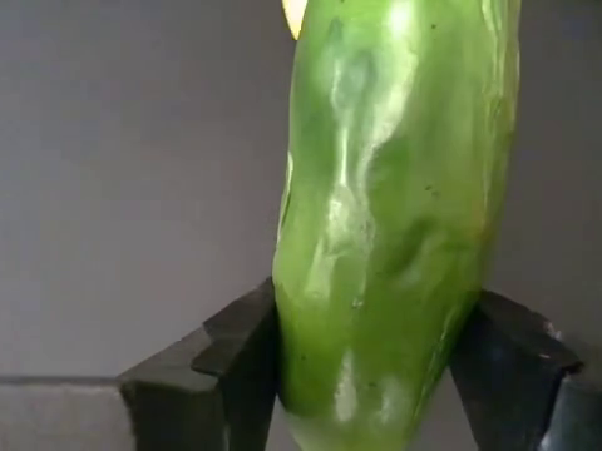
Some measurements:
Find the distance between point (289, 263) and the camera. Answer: 0.078 m
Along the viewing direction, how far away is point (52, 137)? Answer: 0.201 m
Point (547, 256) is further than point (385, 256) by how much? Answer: 0.113 m
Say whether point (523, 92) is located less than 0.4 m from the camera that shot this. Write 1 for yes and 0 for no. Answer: 1
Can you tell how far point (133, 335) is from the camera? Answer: 0.182 m
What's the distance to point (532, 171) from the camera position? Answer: 0.188 m
